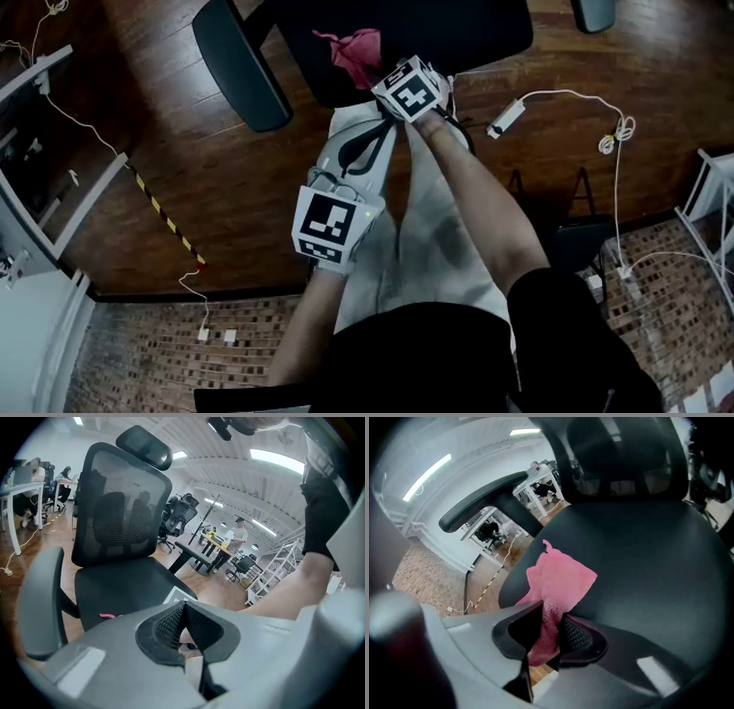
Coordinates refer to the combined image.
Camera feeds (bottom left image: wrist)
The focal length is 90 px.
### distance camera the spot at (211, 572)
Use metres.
approx. 2.173 metres

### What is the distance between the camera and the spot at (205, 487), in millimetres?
approx. 3015 millimetres

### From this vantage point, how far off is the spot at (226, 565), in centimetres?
approx. 342.0 centimetres

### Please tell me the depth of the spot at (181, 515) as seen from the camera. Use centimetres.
approx. 141.3 centimetres

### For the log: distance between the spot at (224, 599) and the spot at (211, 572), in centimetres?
approx. 79.5 centimetres

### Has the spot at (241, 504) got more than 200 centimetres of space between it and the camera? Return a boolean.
true

